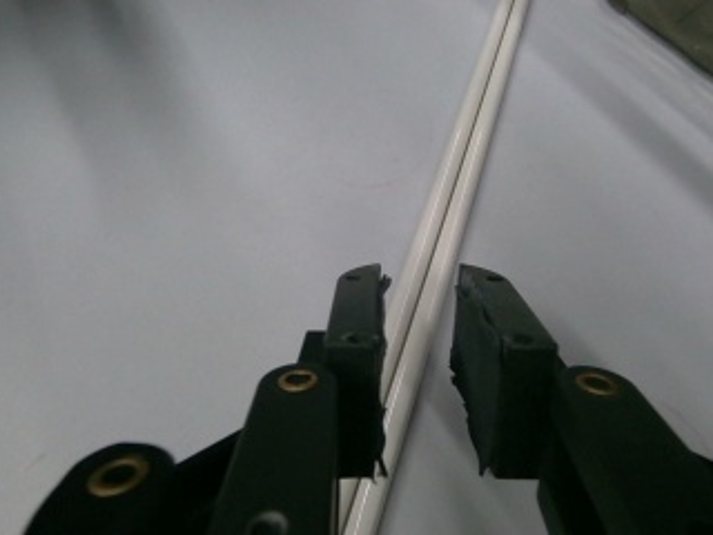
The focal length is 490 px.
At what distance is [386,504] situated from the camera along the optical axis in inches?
4.82

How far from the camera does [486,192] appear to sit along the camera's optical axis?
0.147 meters

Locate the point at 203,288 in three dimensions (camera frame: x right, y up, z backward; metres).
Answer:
(-0.049, -0.007, -0.156)

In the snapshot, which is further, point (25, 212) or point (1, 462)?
point (25, 212)

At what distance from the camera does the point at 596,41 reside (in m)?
0.157

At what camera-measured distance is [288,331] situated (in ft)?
0.475

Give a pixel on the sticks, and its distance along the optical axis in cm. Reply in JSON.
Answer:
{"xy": [455, 210], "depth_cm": 14.7}

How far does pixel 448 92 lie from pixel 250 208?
77 mm

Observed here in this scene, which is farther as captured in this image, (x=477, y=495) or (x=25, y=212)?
(x=25, y=212)

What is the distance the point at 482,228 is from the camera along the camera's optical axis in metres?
0.143

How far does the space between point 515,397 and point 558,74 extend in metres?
0.126

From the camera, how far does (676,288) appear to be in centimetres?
12.5

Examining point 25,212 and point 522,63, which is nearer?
point 522,63

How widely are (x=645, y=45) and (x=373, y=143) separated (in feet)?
0.305

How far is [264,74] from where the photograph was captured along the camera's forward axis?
18.3cm

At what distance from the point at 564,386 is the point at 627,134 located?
0.109 m

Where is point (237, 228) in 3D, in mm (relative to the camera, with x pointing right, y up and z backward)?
(-39, 13, -161)

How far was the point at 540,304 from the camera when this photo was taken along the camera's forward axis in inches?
5.19
